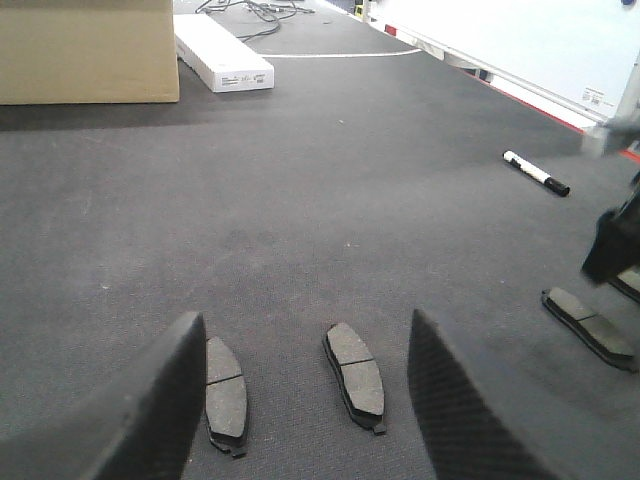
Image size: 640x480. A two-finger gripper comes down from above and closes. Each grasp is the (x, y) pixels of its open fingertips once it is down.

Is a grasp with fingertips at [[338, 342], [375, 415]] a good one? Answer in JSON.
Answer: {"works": false, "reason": "too_narrow"}

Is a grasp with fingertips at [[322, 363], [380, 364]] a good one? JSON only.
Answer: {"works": true}

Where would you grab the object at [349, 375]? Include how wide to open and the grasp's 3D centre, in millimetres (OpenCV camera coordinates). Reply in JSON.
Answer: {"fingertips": [[324, 377], [385, 368]], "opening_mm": 57, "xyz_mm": [42, 134, 433]}

